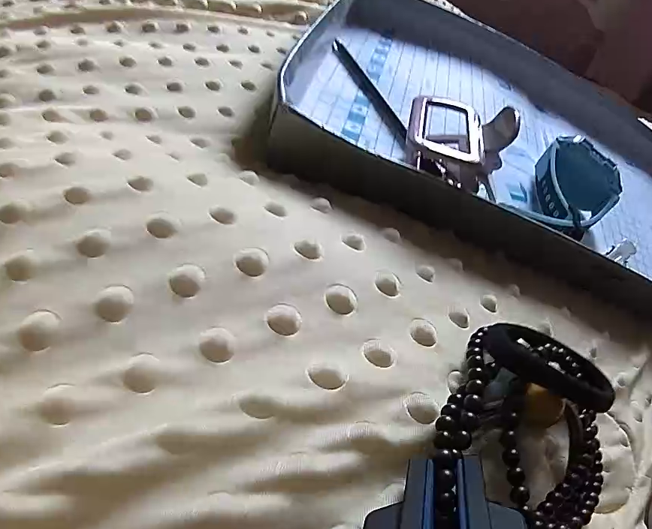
Prompt: What is the depth value of the point at 122,477 (millimetres)? A rough figure will do. Just the number.
Response: 84

Prompt: Given 60mm, is the bedspread at pixel 60,268 nearer the camera than that? Reply YES or NO.
Response: NO

Prompt: Is the distance from the camera to the point at 469,102 greater than the distance to the point at 145,153? Reply YES or NO.
Response: YES

Prompt: How far does the camera sit from the point at 354,386 (millimetres)? A rough figure will do. Just the number.
Response: 125

Prompt: Distance of the point at 80,238 from the lens (millimetres)? A rough figure will do. Just the number.
Response: 121

Prompt: Report the depth value at the point at 64,305. [millimetres] A rough figure will do. Just the number.
Response: 106

